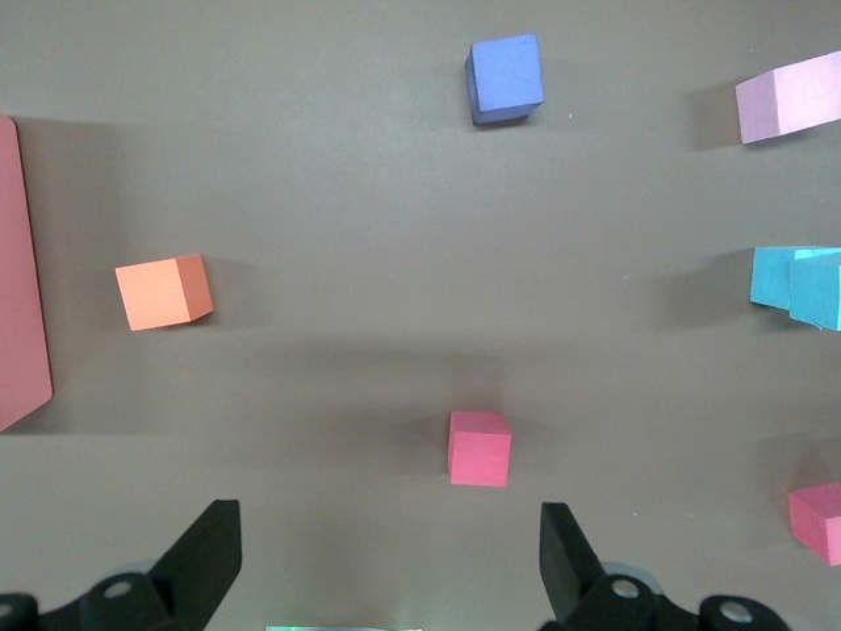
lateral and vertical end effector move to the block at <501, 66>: right 7.8 centimeters, up 26.3 centimeters
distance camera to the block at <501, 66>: 45.2 centimeters
